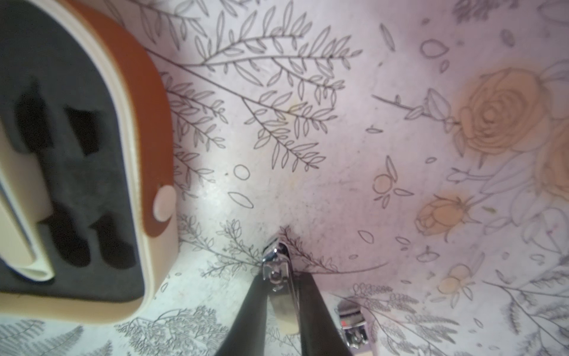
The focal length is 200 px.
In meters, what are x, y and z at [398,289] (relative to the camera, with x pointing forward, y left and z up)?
(0.098, -0.058, -0.052)

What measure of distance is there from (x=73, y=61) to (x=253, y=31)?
0.051 meters

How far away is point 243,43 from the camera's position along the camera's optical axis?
0.207 ft

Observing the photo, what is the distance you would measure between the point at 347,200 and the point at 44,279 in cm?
12.9

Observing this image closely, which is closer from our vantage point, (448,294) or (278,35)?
(278,35)

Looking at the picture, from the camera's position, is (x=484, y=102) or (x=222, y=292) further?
(x=222, y=292)

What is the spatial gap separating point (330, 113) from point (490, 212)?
0.078m

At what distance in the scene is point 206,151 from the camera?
0.248 feet

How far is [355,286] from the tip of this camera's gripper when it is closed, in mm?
36

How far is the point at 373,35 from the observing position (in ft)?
0.203

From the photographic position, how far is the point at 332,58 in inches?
2.53

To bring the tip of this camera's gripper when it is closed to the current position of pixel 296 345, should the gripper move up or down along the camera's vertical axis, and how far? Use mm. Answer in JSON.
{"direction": "down", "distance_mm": 40}

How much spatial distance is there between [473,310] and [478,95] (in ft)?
0.332

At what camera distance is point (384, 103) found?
2.71 inches

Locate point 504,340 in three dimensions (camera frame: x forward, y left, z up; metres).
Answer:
(0.109, -0.123, -0.084)

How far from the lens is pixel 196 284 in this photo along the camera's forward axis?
9.9 cm

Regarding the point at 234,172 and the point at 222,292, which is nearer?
the point at 234,172

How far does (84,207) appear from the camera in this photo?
0.078m

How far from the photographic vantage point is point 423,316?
0.341 ft

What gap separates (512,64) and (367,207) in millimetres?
63

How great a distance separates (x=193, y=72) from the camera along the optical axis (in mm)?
66

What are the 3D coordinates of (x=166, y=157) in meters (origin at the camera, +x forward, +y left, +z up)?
(0.068, 0.039, 0.006)

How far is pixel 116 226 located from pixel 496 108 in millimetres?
145

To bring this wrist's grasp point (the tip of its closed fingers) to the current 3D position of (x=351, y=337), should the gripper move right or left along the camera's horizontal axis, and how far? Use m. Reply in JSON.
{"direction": "right", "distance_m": 0.033}

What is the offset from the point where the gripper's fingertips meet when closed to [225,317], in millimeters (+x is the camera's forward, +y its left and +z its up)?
(12, 30, -20)
